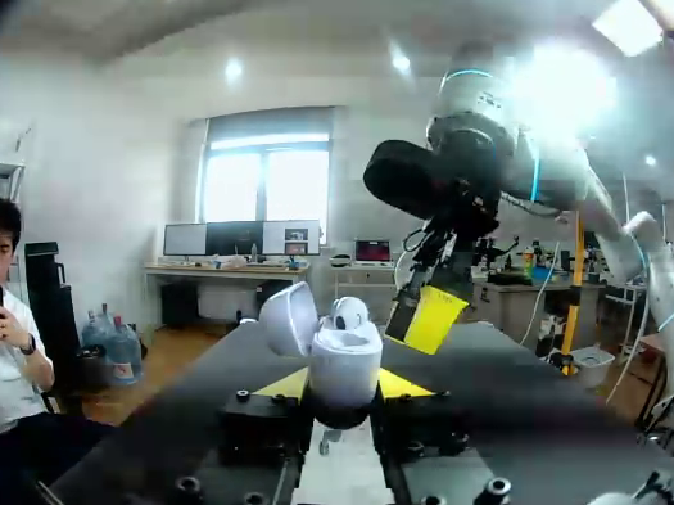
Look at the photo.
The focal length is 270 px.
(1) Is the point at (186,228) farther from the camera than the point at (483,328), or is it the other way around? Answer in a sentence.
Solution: Out of the point at (186,228) and the point at (483,328), the one further from the camera is the point at (186,228).
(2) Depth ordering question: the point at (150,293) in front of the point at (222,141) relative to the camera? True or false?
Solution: true
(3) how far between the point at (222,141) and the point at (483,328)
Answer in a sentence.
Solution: The point at (483,328) lies at a distance from the point at (222,141) of about 338 centimeters.
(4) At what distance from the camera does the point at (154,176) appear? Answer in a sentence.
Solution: The estimated depth of the point at (154,176) from the camera is 244 centimeters.
